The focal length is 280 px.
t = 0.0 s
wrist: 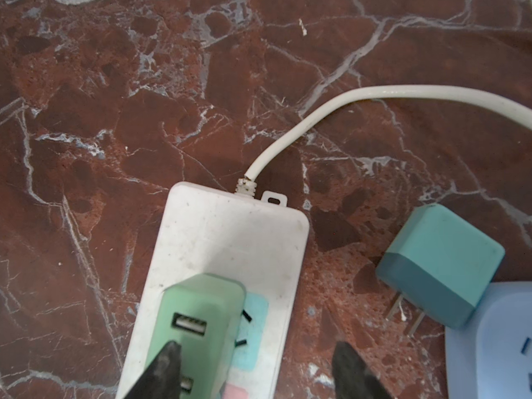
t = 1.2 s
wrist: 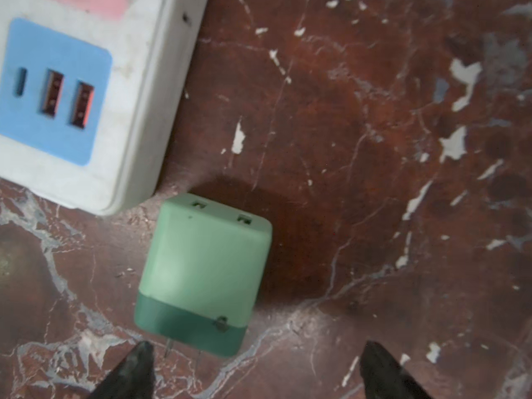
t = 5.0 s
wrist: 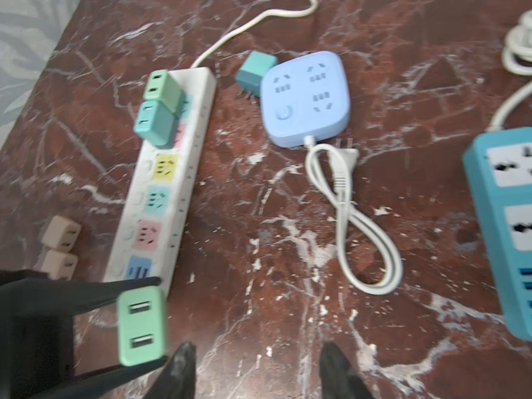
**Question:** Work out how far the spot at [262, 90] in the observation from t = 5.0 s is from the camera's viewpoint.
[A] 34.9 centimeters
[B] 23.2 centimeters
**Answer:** [A]

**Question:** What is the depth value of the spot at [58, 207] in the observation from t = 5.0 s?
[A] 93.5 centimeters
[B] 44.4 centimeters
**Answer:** [B]

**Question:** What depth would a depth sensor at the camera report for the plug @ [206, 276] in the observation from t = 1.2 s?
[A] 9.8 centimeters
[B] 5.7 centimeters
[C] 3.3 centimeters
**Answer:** [A]

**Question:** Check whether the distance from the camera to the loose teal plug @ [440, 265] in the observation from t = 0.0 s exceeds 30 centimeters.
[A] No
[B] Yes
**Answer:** [A]

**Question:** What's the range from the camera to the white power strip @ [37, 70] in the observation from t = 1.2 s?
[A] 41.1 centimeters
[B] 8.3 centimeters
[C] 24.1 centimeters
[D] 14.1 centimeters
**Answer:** [B]

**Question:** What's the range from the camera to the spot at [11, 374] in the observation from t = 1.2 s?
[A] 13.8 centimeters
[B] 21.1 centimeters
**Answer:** [A]

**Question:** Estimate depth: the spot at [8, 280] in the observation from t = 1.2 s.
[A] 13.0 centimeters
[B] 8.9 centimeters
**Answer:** [A]

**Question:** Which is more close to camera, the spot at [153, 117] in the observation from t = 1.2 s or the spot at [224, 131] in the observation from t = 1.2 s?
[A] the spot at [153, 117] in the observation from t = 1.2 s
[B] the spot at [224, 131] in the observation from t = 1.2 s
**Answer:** [A]

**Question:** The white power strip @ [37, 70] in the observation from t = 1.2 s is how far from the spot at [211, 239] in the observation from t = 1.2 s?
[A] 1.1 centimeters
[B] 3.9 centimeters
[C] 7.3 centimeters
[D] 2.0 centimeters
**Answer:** [C]

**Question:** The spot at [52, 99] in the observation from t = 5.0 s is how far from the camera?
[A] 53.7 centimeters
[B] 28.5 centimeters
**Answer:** [A]

